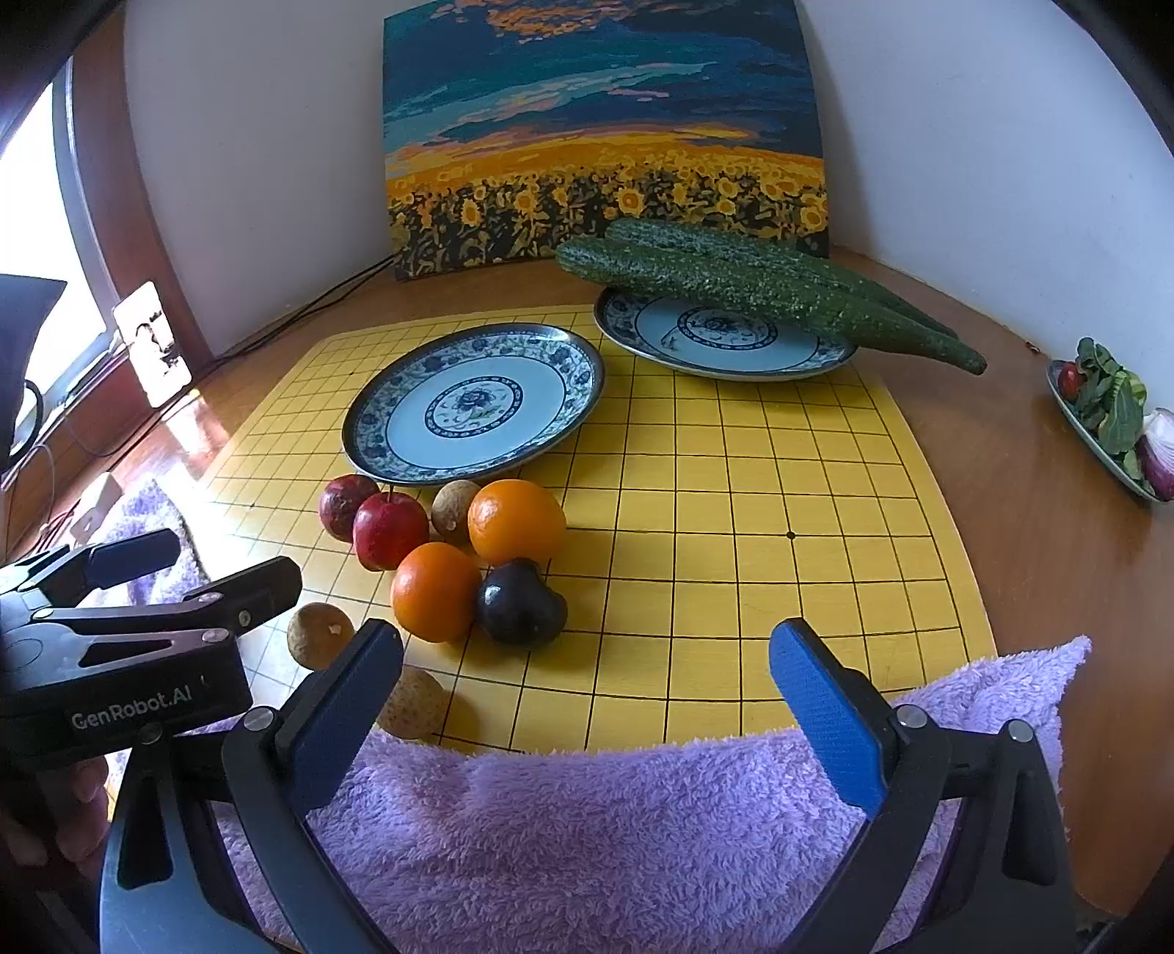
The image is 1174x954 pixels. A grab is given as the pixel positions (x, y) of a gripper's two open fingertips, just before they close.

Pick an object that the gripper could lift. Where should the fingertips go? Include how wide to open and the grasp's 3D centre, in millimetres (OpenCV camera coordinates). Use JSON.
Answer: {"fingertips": [[381, 632], [594, 526]], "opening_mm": 90, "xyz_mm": [-37, 32, 159]}

